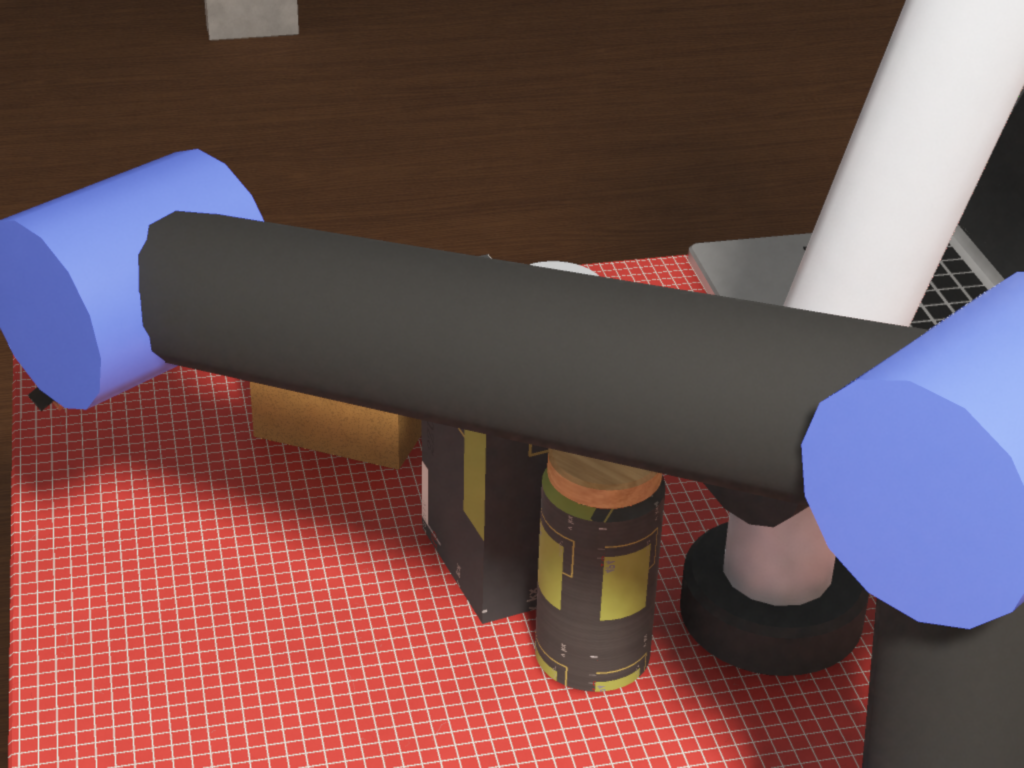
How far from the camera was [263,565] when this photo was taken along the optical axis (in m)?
1.02

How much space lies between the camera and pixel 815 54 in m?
3.83

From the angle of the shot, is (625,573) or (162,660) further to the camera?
(162,660)

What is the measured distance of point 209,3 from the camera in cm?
376.3

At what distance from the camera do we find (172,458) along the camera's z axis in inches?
43.56

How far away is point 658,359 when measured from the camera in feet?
2.00

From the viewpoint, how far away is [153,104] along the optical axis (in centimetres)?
355.1

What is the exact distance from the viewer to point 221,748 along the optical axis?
2.972 ft

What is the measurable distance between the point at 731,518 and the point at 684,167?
248.7cm

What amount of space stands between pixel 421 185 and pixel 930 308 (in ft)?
6.96

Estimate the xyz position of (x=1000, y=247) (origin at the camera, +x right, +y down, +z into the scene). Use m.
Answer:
(0.353, -0.099, 1.282)

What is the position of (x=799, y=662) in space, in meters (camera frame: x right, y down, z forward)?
(0.154, 0.149, 0.949)

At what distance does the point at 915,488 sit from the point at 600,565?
35.3 centimetres

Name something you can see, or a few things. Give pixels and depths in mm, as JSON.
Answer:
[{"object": "jar", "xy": [597, 570], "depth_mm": 890}]

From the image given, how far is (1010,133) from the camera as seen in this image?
1.30 meters

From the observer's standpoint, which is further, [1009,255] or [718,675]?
[1009,255]

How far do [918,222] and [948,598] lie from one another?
0.891ft

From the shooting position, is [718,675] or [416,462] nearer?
[718,675]
